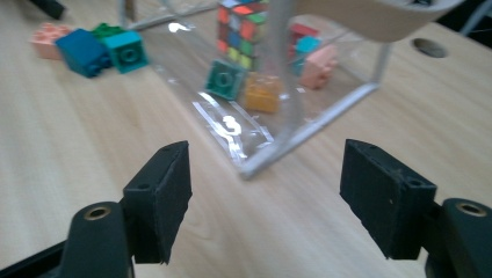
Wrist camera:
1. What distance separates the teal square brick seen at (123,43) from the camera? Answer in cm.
About 24.5 centimeters
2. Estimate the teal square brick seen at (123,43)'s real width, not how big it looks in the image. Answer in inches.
About 1.3 inches
